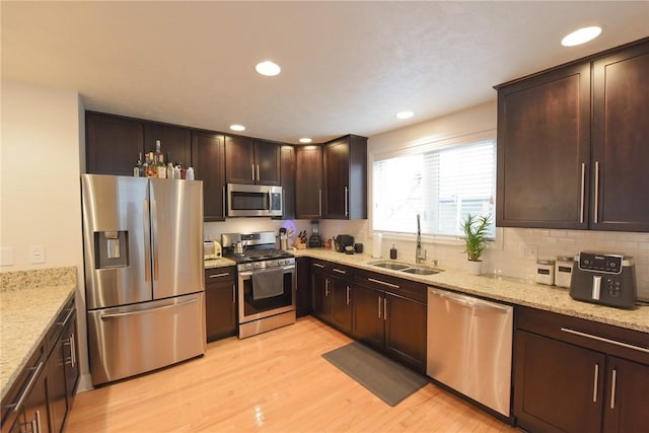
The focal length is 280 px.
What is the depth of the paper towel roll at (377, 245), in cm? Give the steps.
Opposite edges: (377, 232), (377, 258)
True size: about 33.3 cm
Apparent size = 258 - 232 = 26 px
Depth = focal length * true size / apparent size = 280 * 33.3 / 26 = 358.6 cm
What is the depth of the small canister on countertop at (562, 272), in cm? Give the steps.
Opposite edges: (565, 255), (560, 287)
True size: about 23.6 cm
Apparent size = sqrt((565 - 560)^2 + (287 - 255)^2) = 32 px
Depth = focal length * true size / apparent size = 280 * 23.6 / 32 = 206.5 cm
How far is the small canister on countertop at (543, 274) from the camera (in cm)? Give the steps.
Opposite edges: (545, 259), (545, 285)
True size: about 20.0 cm
Apparent size = 285 - 259 = 26 px
Depth = focal length * true size / apparent size = 280 * 20.0 / 26 = 215.4 cm
